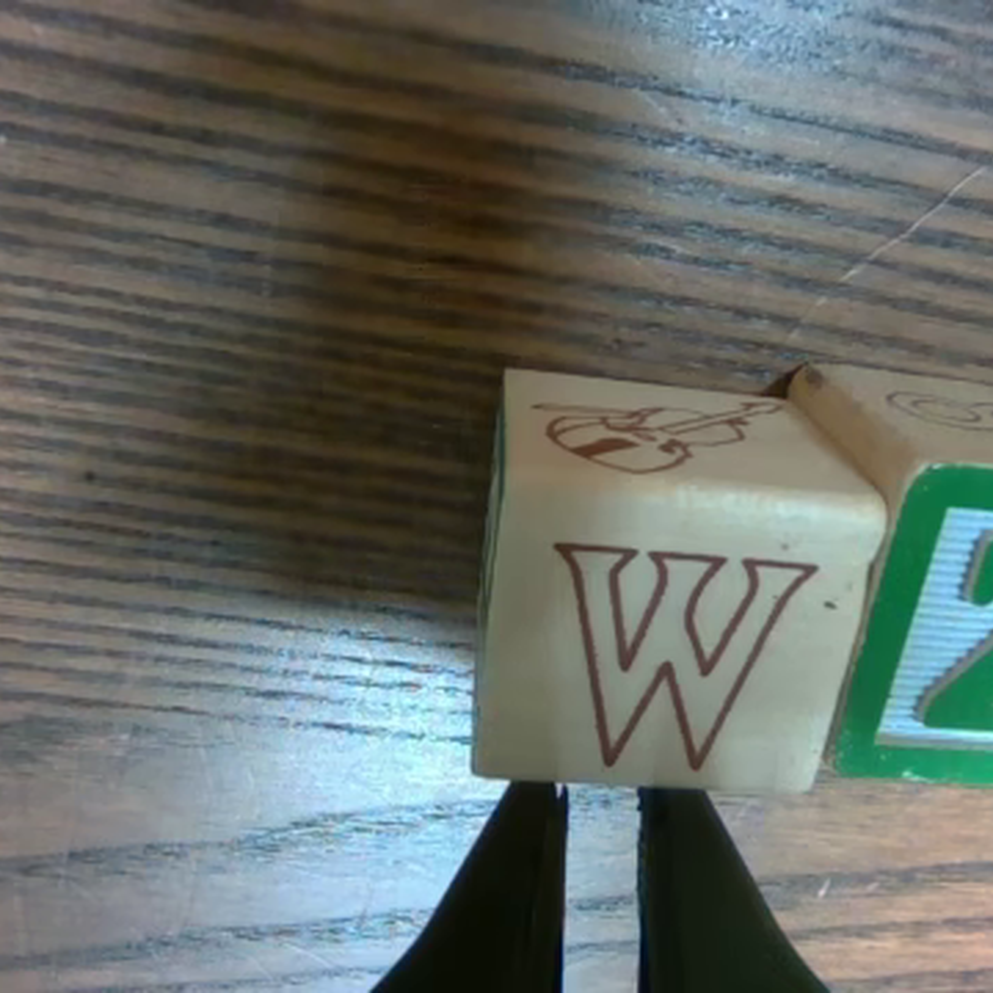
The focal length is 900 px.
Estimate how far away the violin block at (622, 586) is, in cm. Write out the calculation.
Real span: about 3.0 cm
Endpoints: (487, 572), (865, 611)
Span in the image = sqrt((865 - 487)^2 + (611 - 572)^2) = 380 px
Depth = focal length * real span / span in the image = 900 * 3.0 / 380 = 7.1 cm
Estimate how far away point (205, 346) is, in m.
0.09
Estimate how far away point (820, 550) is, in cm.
7.0
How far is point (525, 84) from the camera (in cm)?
8.3
